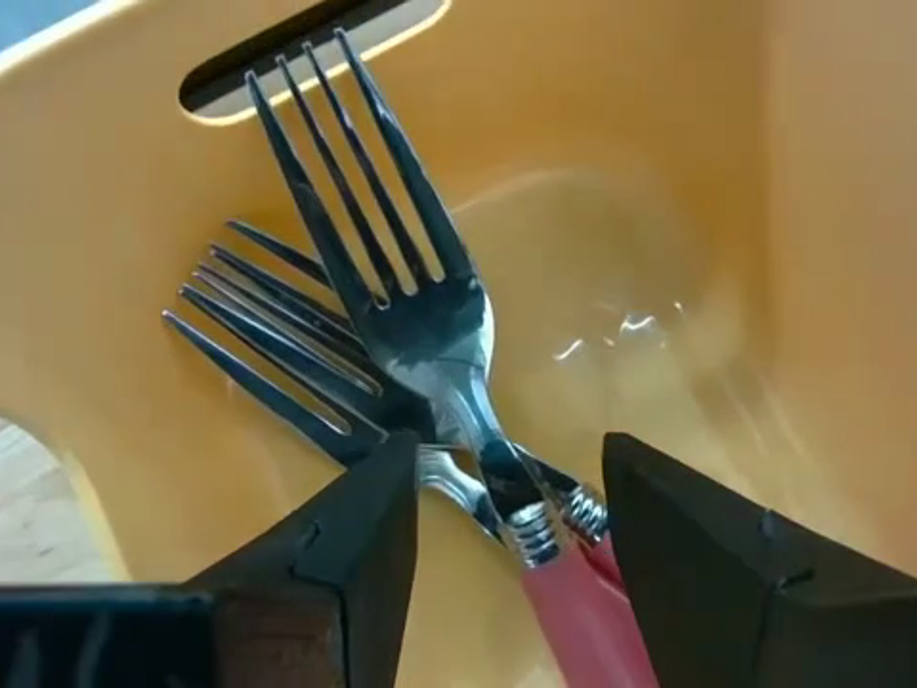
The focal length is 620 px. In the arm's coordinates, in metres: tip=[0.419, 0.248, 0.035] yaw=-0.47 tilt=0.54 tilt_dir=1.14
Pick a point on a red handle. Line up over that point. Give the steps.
Red handle: at (579, 602)
Where the gripper would land: (511, 458)
Offset right in the picture: about 0.012 m
Offset up in the picture: about -0.026 m
Picture right, in the arm's axes = (cos(yaw), sin(yaw)) = (cos(-0.47), sin(-0.47)) = (0.892, -0.453)
Picture up, in the arm's axes = (-sin(yaw), cos(yaw)) = (0.453, 0.892)
Move = offset right * picture right + offset up * picture up = 0.012 * (0.892, -0.453) + (-0.026) * (0.453, 0.892) = (-0.001, -0.029) m
New position = tip + move = (0.419, 0.248) + (-0.001, -0.029) = (0.418, 0.219) m
Length of the move = sqrt((-0.001)^2 + (-0.029)^2) = 0.029 m
Lined up already (within 0.02 m)? 0.029 >= 0.02, so no
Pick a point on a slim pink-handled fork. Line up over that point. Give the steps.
Slim pink-handled fork: at (423, 327)
Where the gripper would land: (511, 458)
Offset right in the picture: about -0.016 m
Offset up in the picture: about 0.023 m
Picture right, in the arm's axes = (cos(yaw), sin(yaw)) = (cos(-0.47), sin(-0.47)) = (0.892, -0.453)
Picture up, in the arm's axes = (-sin(yaw), cos(yaw)) = (0.453, 0.892)
Move = offset right * picture right + offset up * picture up = -0.016 * (0.892, -0.453) + 0.023 * (0.453, 0.892) = (-0.004, 0.028) m
New position = tip + move = (0.419, 0.248) + (-0.004, 0.028) = (0.415, 0.276) m
Length of the move = sqrt((-0.004)^2 + 0.028^2) = 0.028 m
Lined up already (within 0.02 m)? 0.028 >= 0.02, so no
